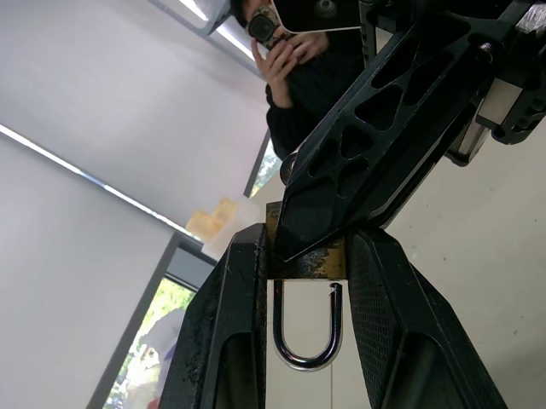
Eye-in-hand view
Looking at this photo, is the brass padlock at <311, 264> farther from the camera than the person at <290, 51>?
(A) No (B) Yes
A
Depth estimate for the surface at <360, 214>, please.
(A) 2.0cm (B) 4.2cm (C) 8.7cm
C
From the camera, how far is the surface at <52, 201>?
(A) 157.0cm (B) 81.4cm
B
